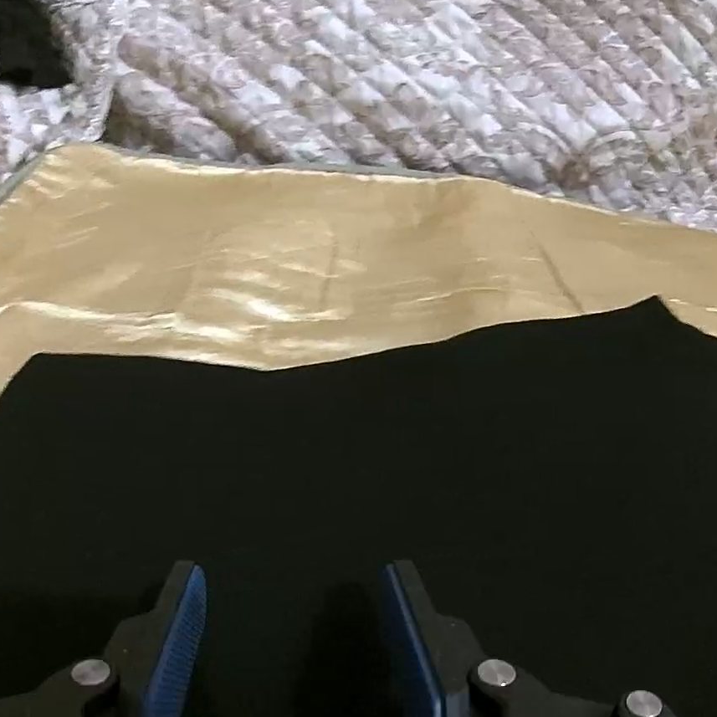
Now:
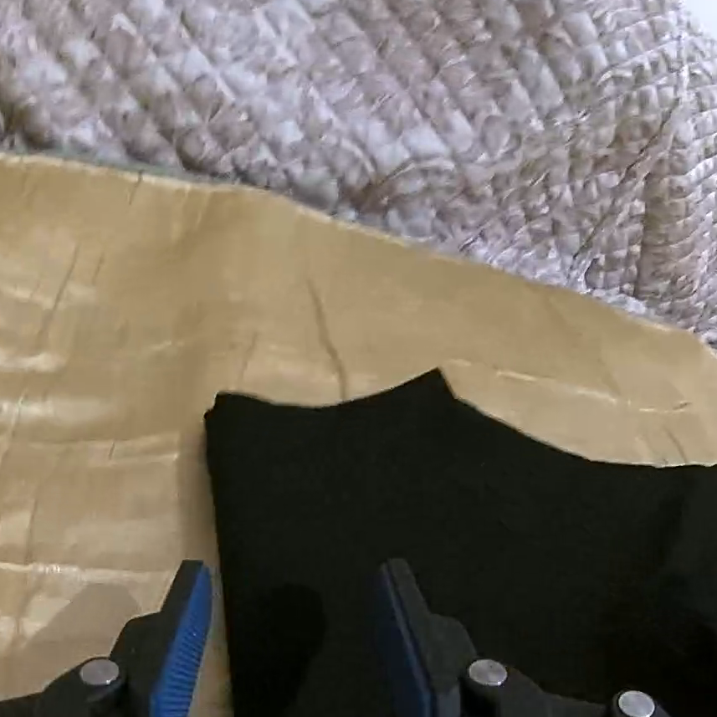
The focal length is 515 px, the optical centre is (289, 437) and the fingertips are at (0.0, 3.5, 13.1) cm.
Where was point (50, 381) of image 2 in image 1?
[341, 327]
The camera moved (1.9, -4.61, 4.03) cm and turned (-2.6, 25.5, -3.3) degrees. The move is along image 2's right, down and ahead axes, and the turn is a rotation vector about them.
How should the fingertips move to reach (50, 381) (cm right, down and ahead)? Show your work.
In image 1: (341, 327)
Lens distortion: noticeable, but triangulation still works here
Corrected for the turn = (341, 327) rotated by (2.6, -25.5, 3.3) degrees = (111, 292)
Parallax in y = 292 - 381 = -89 px
Pixels from centre = 292 - 437 = -145 px
Depth = (focal length * move down - pixels from centre * move ahead) / parallax = (515 * (-4.61) - (-145) * 4.03) / (-89) = (-2374.15 - (-584.35)) / (-89) = -1789.8 / (-89) = 20.1 cm
Right of the camera: about -10.2 cm
Down from the camera: about -2.4 cm
From the fingertips = (right, down, depth) - fingertips = (-10.2, -2.4, 20.1) - (0.0, 3.5, 13.1) = (-10.2, -5.9, 7.0) cm
Between the fingers? no
